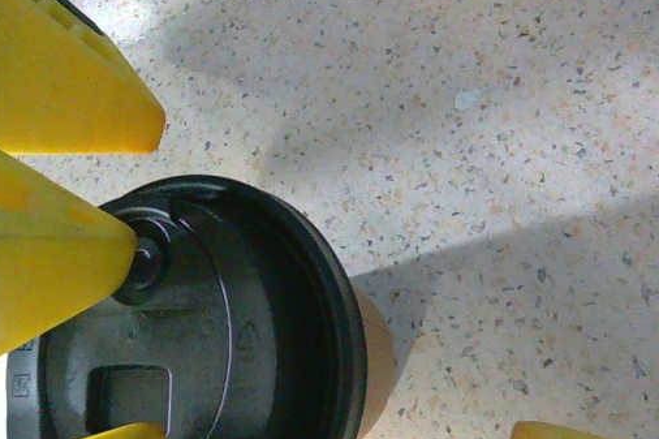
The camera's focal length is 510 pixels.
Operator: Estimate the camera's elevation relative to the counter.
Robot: 18.6 centimeters
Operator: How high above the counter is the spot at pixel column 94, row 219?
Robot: 11.6 centimeters
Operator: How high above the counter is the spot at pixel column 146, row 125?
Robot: 6.7 centimeters
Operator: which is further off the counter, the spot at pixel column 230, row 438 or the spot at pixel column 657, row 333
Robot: the spot at pixel column 230, row 438
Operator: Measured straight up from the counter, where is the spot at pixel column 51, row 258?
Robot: 12.5 centimeters
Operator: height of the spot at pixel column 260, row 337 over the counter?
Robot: 10.1 centimeters
